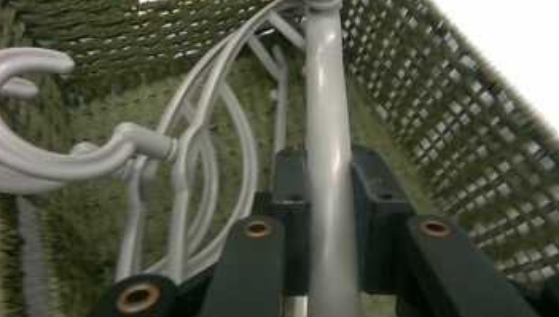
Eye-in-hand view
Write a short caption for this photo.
A black gripper at work among pale grey hangers in a green woven basket.
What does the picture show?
It shows a close-up view into a green woven basket containing light grey plastic hangers, with black gripper fingers on either side of a grey bar.
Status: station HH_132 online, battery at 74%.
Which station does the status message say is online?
Station HH_132
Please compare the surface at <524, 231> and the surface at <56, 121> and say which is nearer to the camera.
The surface at <524, 231>
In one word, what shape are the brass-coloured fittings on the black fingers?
Round
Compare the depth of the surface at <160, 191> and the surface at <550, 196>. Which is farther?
The surface at <160, 191>
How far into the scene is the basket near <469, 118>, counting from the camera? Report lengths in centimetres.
21.7 cm
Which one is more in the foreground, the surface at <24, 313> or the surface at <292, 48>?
The surface at <24, 313>
